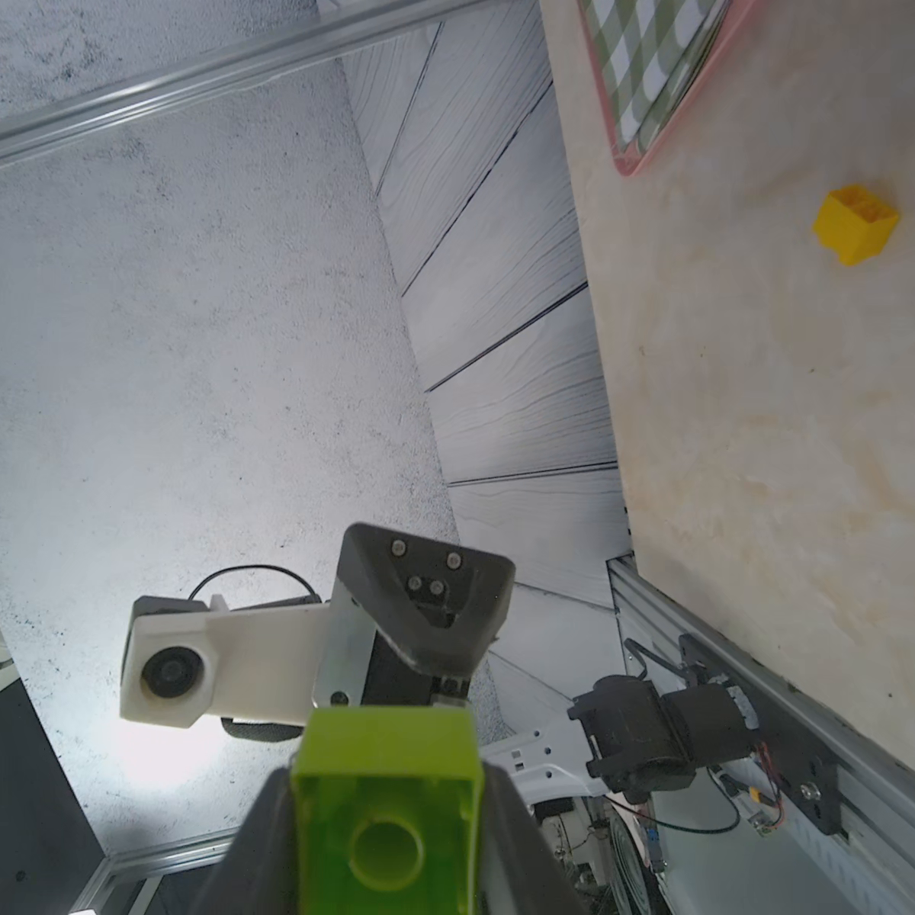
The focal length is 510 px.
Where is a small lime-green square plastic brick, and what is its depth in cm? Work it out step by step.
Location: (384, 770)
Endpoints: (295, 810), (479, 810)
Size in the image = 479 - 295 = 184 px
True size ≈ 2.9 cm
Depth = focal length × true size / size in the image = 510 × 2.9 / 184 = 8.0 cm
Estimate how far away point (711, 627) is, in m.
0.506
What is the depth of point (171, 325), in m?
0.727
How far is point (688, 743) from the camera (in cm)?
43.8
